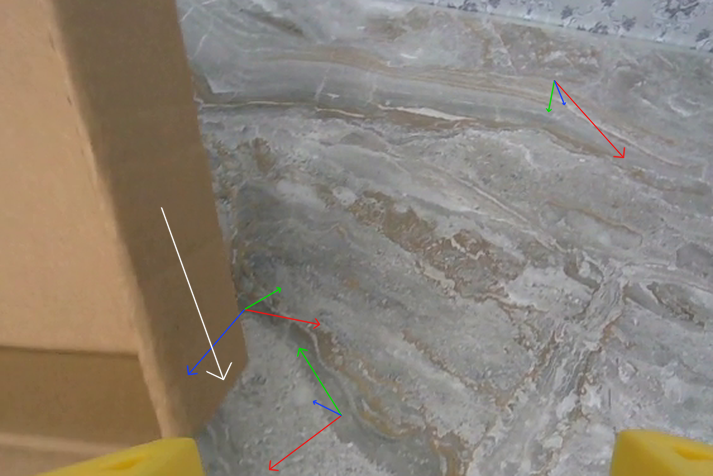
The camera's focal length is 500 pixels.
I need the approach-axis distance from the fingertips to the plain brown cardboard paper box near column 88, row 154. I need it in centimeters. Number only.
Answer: 6.1
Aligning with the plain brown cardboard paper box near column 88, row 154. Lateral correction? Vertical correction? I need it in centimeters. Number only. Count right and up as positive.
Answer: [-8.3, 4.4]
